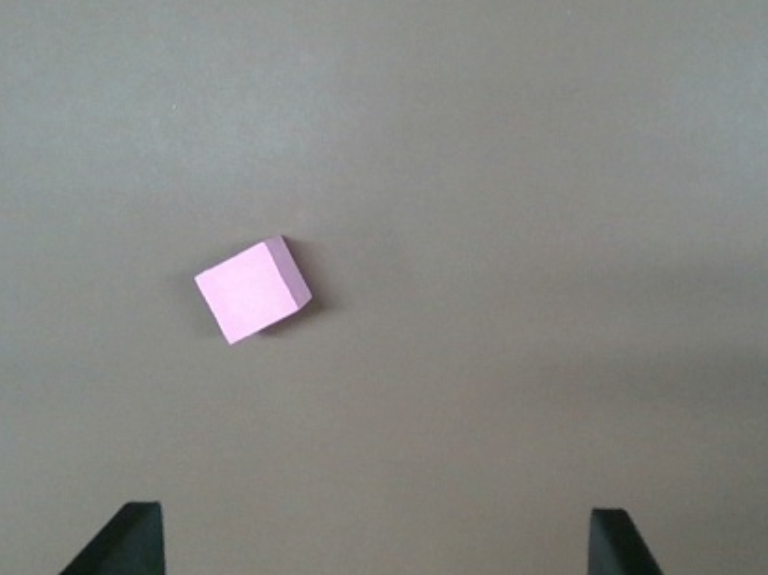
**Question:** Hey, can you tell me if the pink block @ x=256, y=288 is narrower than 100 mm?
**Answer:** Yes

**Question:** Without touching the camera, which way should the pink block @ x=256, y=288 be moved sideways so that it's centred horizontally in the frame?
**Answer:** Right

